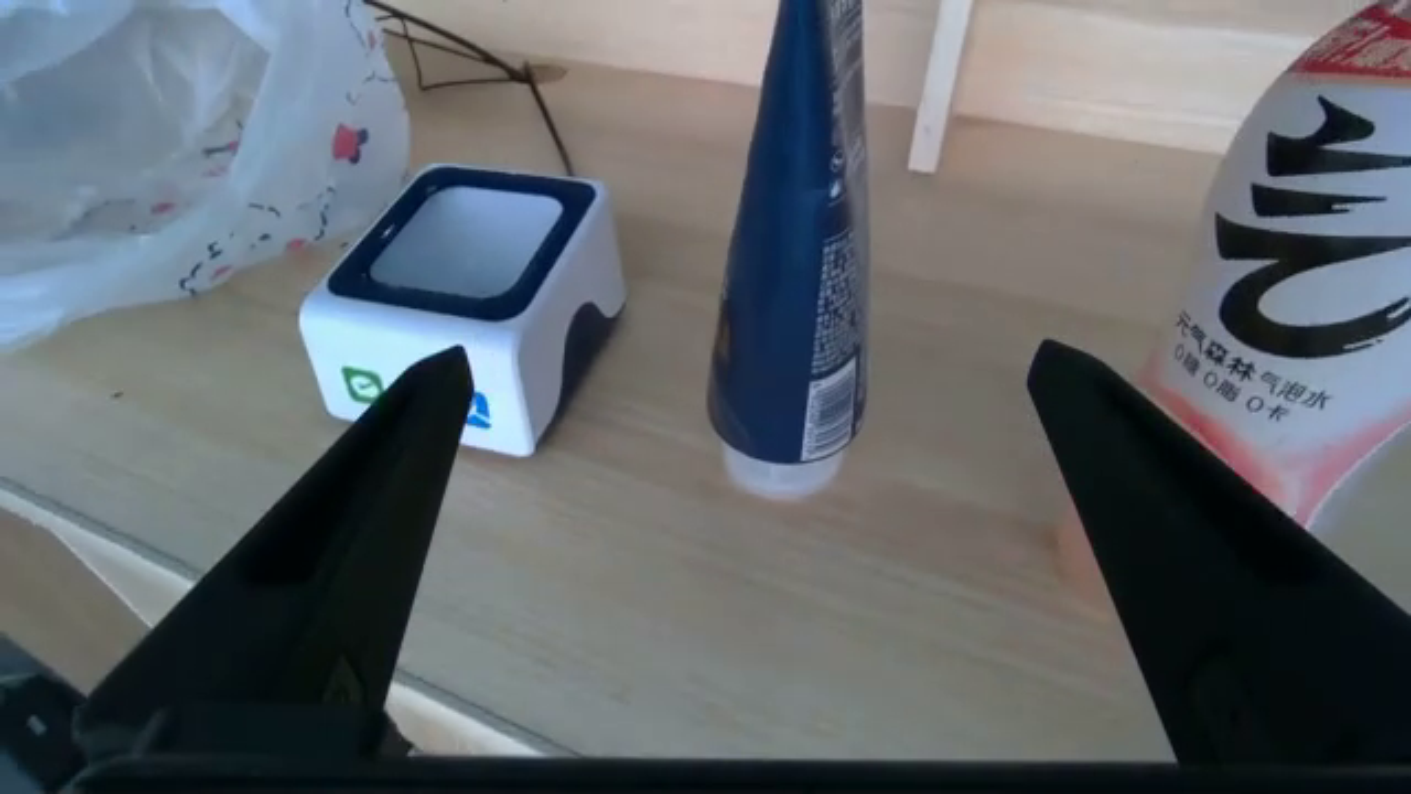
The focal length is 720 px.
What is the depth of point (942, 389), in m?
0.324
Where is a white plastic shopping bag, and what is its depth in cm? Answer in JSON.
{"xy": [153, 133], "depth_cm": 49.1}
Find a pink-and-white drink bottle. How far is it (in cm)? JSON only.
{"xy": [1301, 331], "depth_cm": 15.2}
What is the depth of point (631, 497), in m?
0.283
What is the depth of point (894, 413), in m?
0.314
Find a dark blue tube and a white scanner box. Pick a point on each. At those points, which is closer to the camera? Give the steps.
Dark blue tube: at (796, 243), depth ≈ 18.2 cm
White scanner box: at (470, 309), depth ≈ 26.5 cm
Compare the depths: 18.2 < 26.5
Answer: dark blue tube
